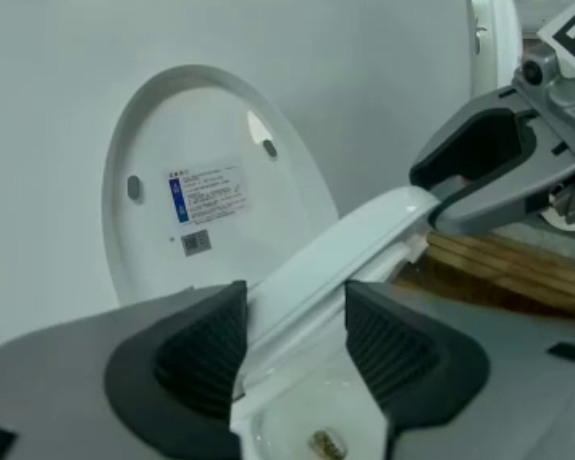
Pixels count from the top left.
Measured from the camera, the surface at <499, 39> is 62.1 inches away.
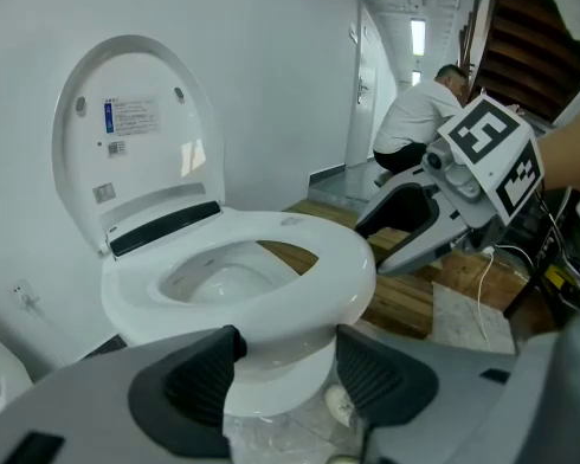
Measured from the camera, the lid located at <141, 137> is 13.3 inches away.
